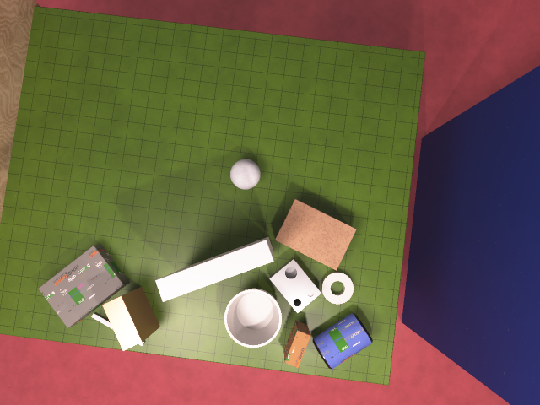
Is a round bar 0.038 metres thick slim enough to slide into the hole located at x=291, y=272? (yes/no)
No
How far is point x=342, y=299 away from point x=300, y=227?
0.189 metres
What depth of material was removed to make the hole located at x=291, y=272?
0.027 metres
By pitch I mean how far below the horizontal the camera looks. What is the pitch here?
87 degrees
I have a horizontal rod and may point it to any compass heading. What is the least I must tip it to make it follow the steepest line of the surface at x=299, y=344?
0 degrees
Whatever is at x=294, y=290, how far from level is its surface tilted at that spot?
0 degrees
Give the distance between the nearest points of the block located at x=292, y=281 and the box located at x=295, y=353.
0.024 metres
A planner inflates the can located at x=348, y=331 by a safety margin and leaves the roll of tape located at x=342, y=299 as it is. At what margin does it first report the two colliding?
0.027 metres
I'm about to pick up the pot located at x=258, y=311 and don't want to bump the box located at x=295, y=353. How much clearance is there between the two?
0.033 metres
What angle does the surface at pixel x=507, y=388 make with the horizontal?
90 degrees
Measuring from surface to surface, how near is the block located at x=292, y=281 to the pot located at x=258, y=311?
0.017 metres
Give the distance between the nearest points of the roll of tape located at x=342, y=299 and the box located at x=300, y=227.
0.009 metres
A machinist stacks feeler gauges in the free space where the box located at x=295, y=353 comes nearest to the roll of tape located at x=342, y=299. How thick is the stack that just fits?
0.072 metres
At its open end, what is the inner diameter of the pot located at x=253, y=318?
0.108 metres
